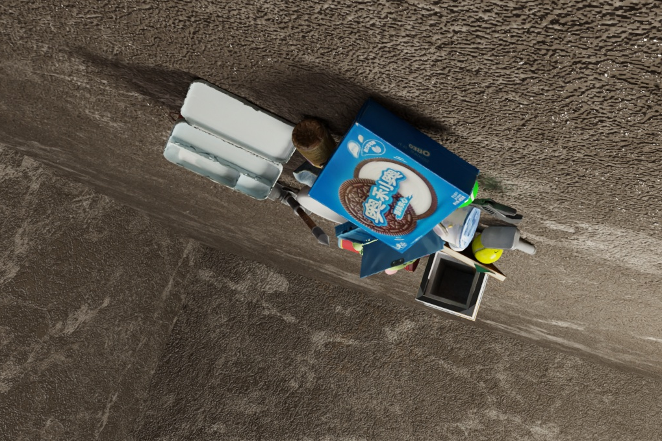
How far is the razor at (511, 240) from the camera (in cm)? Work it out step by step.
Opposite edges: (480, 239), (535, 247)
True size across the line of sight ≈ 11.4 cm
Size in the image = sqrt((535 - 480)^2 + (247 - 239)^2) = 56 px
Focal length ≈ 600 px
Distance = focal length * true size / size in the image = 600 * 11.4 / 56 = 122.1 cm
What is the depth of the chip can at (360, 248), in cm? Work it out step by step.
Opposite edges: (337, 245), (415, 270)
True size across the line of sight ≈ 21.7 cm
Size in the image = sqrt((415 - 337)^2 + (270 - 245)^2) = 82 px
Distance = focal length * true size / size in the image = 600 * 21.7 / 82 = 158.8 cm
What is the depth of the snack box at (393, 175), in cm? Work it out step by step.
Opposite edges: (348, 129), (464, 202)
True size across the line of sight ≈ 21.3 cm
Size in the image = sqrt((464 - 348)^2 + (202 - 129)^2) = 137 px
Distance = focal length * true size / size in the image = 600 * 21.3 / 137 = 93.3 cm
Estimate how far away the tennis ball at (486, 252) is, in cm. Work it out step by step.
Opposite edges: (472, 241), (497, 260)
True size across the line of sight ≈ 6.7 cm
Size in the image = sqrt((497 - 472)^2 + (260 - 241)^2) = 31 px
Distance = focal length * true size / size in the image = 600 * 6.7 / 31 = 129.7 cm
